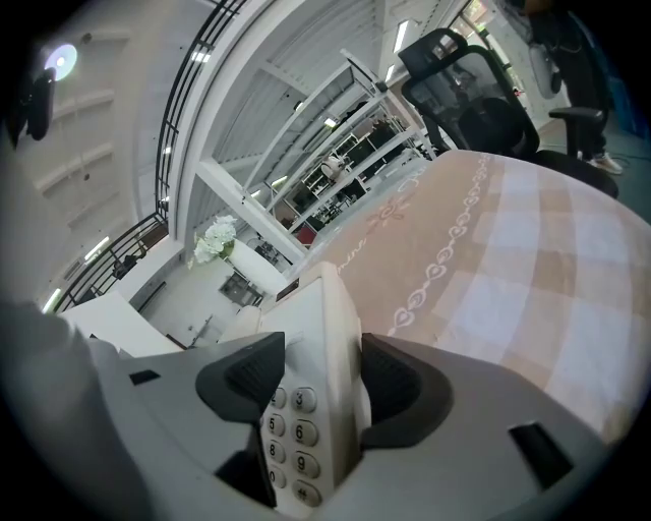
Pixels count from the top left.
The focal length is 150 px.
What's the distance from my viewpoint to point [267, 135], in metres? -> 2.741 metres
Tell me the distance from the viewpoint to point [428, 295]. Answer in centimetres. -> 11.3 centimetres
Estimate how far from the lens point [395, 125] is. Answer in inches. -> 53.5 inches
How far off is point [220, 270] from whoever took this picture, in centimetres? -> 443.8 centimetres
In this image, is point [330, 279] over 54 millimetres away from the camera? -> Yep
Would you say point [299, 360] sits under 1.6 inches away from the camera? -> Nope
